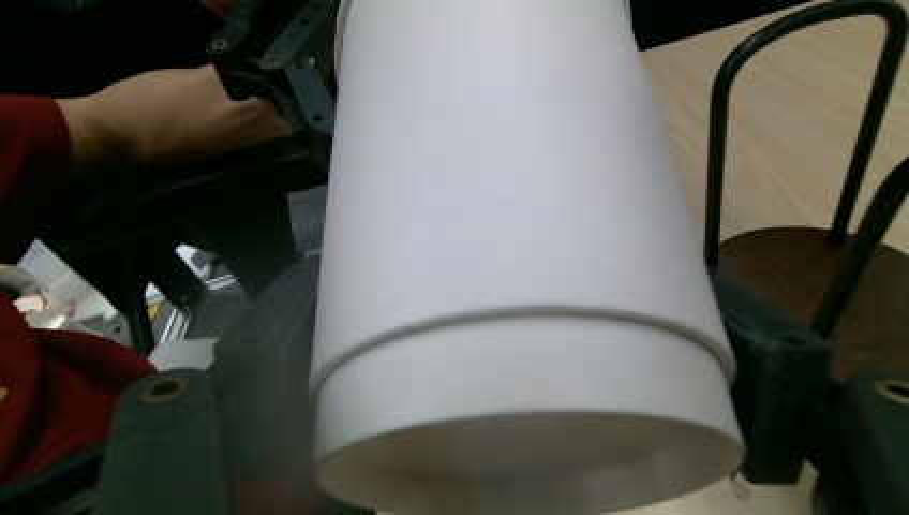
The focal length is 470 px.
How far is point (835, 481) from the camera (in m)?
0.060
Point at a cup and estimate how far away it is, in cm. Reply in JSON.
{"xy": [504, 215], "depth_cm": 5.4}
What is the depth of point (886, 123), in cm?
30.2
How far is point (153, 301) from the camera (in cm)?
157.5
